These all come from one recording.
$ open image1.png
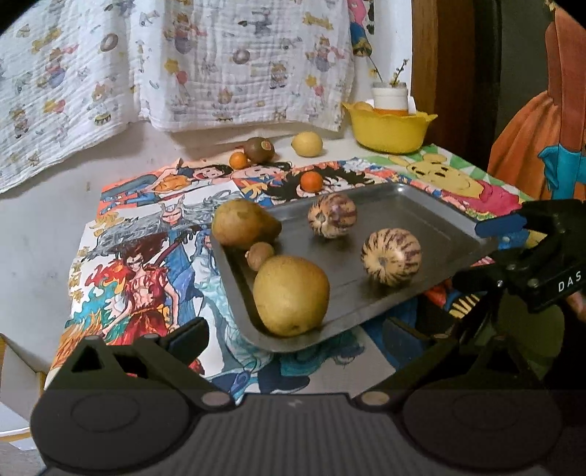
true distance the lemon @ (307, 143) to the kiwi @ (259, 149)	0.099 m
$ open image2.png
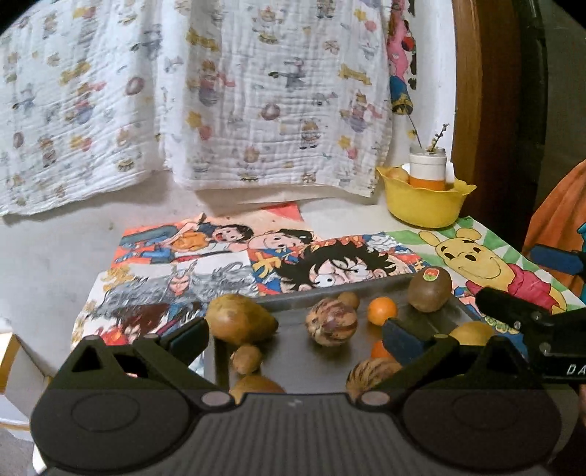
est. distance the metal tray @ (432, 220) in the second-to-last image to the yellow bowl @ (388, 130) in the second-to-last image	0.273 m
